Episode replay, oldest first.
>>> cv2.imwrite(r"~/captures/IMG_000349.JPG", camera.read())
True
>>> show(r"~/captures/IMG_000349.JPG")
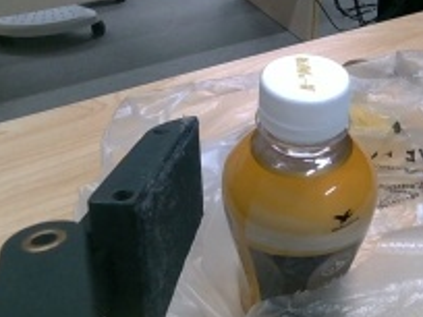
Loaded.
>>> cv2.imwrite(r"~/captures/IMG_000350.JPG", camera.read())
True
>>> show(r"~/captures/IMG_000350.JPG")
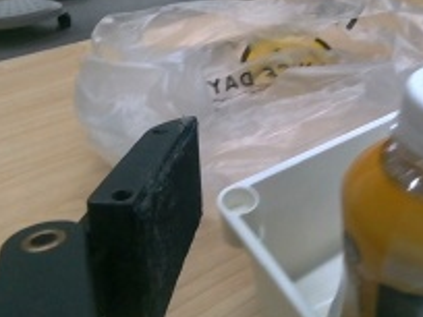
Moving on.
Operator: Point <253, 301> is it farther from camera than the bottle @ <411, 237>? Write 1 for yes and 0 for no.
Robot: 1
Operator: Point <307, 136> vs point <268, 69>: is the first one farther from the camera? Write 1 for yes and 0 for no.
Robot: 0
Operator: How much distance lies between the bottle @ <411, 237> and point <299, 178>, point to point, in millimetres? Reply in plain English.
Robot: A string stretched from the bottle @ <411, 237> to point <299, 178> would measure 111 millimeters.
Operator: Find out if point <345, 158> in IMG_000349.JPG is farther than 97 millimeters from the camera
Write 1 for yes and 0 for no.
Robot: 1
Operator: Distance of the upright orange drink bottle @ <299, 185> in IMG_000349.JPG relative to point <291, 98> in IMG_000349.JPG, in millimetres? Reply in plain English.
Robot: Measured point to point, point <291, 98> in IMG_000349.JPG and the upright orange drink bottle @ <299, 185> in IMG_000349.JPG are 31 millimeters apart.
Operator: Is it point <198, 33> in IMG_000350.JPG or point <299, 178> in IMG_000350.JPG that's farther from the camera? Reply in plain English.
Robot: Of point <198, 33> in IMG_000350.JPG and point <299, 178> in IMG_000350.JPG, the camera is farther from point <198, 33> in IMG_000350.JPG.
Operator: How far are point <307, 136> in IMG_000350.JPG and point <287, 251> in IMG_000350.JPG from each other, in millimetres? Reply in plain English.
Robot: The straight-line distance between point <307, 136> in IMG_000350.JPG and point <287, 251> in IMG_000350.JPG is 68 millimeters.
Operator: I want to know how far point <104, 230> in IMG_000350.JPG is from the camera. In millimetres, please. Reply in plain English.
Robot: The picture puts point <104, 230> in IMG_000350.JPG at a depth of 72 millimeters.
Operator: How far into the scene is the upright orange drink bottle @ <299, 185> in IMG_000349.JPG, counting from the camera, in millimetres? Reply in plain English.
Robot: The distance from the camera to the upright orange drink bottle @ <299, 185> in IMG_000349.JPG comes out to 148 millimeters.
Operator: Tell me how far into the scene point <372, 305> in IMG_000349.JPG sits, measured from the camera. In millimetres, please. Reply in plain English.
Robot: The picture puts point <372, 305> in IMG_000349.JPG at a depth of 159 millimeters.
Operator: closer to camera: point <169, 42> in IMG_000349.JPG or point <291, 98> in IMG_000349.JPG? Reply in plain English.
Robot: Weighing point <169, 42> in IMG_000349.JPG against point <291, 98> in IMG_000349.JPG for camera distance, the nearer is point <291, 98> in IMG_000349.JPG.
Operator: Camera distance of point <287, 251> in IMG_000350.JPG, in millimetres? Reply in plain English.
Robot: The range from the camera to point <287, 251> in IMG_000350.JPG is 253 millimeters.
